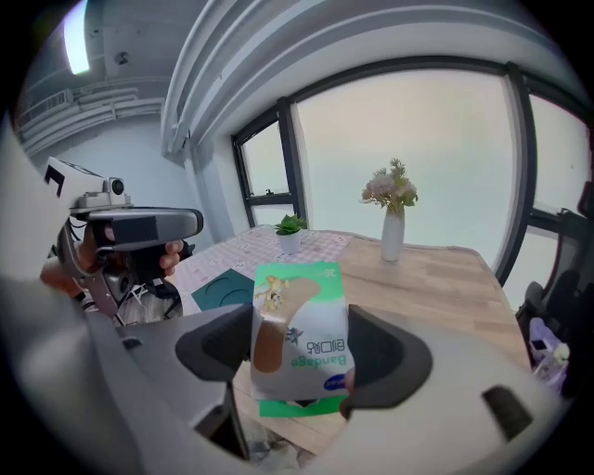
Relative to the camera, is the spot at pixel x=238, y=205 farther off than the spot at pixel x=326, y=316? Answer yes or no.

yes

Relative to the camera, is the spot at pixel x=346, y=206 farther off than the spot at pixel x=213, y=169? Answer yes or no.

no

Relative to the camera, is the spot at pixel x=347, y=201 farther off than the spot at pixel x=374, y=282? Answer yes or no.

yes

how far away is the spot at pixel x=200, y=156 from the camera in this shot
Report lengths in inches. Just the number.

68.7

